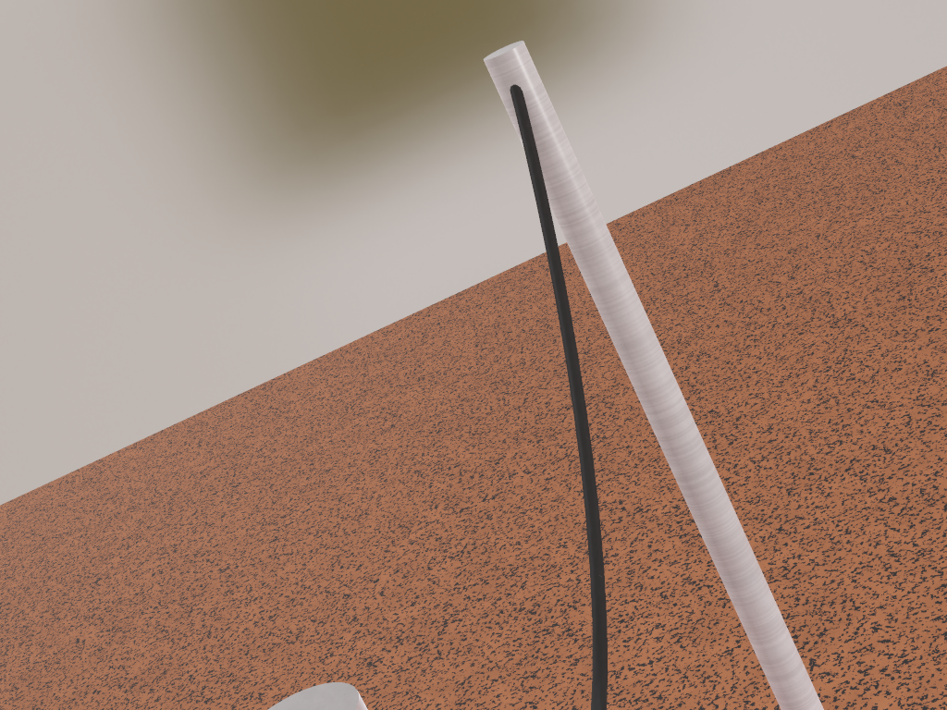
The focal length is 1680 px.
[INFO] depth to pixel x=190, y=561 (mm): 3846
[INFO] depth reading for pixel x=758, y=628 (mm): 720
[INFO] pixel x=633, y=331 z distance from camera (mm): 679
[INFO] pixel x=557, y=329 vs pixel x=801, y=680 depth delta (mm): 3487
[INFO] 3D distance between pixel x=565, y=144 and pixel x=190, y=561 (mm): 3307
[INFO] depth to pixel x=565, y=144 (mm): 659
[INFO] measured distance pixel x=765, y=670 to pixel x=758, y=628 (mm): 24
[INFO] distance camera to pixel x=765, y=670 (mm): 731
